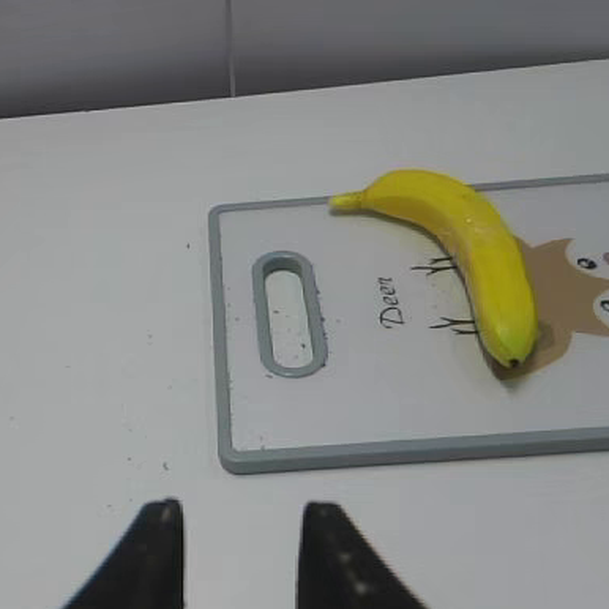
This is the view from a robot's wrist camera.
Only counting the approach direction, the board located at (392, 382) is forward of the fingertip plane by 30.6 cm.
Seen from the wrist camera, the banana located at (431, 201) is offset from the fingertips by 12.7 cm to the right.
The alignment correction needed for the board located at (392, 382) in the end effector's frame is 8.9 cm to the right and 9.6 cm down.
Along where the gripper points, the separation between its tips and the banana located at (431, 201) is 40.5 cm.
